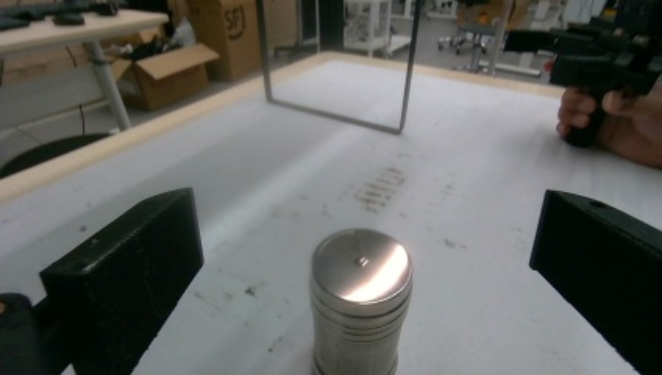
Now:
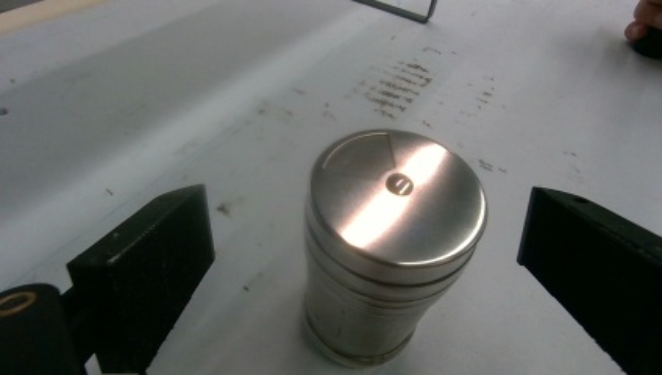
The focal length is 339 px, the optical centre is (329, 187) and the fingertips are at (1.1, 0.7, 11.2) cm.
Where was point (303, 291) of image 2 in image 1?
[313, 346]
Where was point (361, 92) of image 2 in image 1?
[350, 194]
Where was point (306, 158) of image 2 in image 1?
[309, 248]
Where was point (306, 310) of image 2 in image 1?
[315, 358]
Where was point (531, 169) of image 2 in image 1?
[486, 244]
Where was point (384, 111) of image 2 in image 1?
[369, 207]
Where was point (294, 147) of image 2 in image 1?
[301, 242]
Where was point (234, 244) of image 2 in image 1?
[260, 317]
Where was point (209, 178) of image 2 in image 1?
[238, 269]
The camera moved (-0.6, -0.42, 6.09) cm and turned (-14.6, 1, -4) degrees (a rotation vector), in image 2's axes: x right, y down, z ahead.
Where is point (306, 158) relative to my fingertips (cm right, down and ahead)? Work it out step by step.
Match in image 1: (309, 248)
Lens distortion: small
With the camera's turn undone = (309, 248) rotated by (14.6, -1, 4) degrees = (302, 159)
Disparity in x = 302 - 306 = -4 px, too small to triangulate
Estimated depth ~ 18.6 cm
Right of the camera = (x - centre x) * depth / focal length = (306 - 329) * 18.6 / 339 = -1.3 cm
Down from the camera = (y - centre y) * depth / focal length = (158 - 187) * 18.6 / 339 = -1.6 cm
Offset = (right, down, depth) - fingertips = (-1.3, -1.6, 18.6) - (1.1, 0.7, 11.2) = (-2.4, -2.3, 7.4) cm
Would the fingertips close on that exact spot? no
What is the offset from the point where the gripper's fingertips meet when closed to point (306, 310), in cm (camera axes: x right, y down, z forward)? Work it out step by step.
Match in image 1: (315, 358)
Lens distortion: small
With the camera's turn undone = (315, 358) rotated by (14.6, -1, 4) degrees = (302, 259)
Disparity in y = 259 - 310 = -51 px
Pixels from centre = 259 - 187 = 72 px
Depth = (focal length * move down - pixels from centre * move ahead) / disparity = (339 * (-0.42) - 72 * 6.09) / (-51) = (-142.38 - 438.48) / (-51) = -580.86 / (-51) = 11.4 cm
Right of the camera = (x - centre x) * depth / focal length = (306 - 329) * 11.4 / 339 = -0.8 cm
Down from the camera = (y - centre y) * depth / focal length = (310 - 187) * 11.4 / 339 = 4.1 cm
Offset = (right, down, depth) - fingertips = (-0.8, 4.1, 11.4) - (1.1, 0.7, 11.2) = (-1.9, 3.4, 0.2) cm
Would the fingertips close on that exact spot? no
